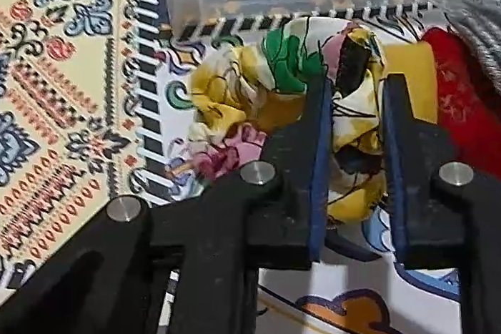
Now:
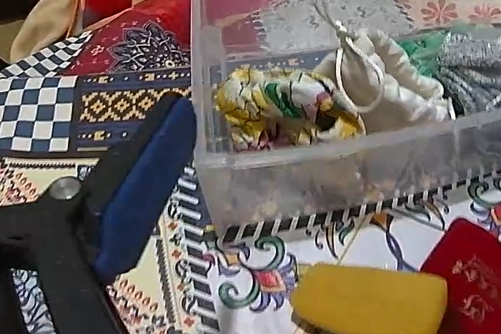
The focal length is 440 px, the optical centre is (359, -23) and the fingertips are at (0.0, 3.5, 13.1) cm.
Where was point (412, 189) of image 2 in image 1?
[385, 2]
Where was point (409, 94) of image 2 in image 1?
out of view
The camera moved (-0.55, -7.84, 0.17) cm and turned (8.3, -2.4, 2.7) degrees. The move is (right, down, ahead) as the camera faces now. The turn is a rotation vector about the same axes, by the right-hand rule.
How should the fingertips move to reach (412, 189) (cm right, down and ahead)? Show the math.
Match in image 1: (385, 2)
Lens distortion: too large to triangulate
Depth ≈ 23.6 cm
Right of the camera ≈ 3.1 cm
Down from the camera ≈ 12.4 cm
Offset = (right, down, depth) - fingertips = (3.1, 12.4, 23.6) - (0.0, 3.5, 13.1) = (3.1, 8.9, 10.5) cm
Between the fingers? no
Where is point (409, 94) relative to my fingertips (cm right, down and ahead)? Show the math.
Match in image 1: out of view, so can't triangulate
Depth ≈ 22.9 cm
Right of the camera = (x - centre x) · depth / focal length = (409 - 359) · 22.9 / 440 = 2.6 cm
Down from the camera = (y - centre y) · depth / focal length = (94 - (-23)) · 22.9 / 440 = 6.1 cm
Offset = (right, down, depth) - fingertips = (2.6, 6.1, 22.9) - (0.0, 3.5, 13.1) = (2.6, 2.6, 9.8) cm
Between the fingers? no
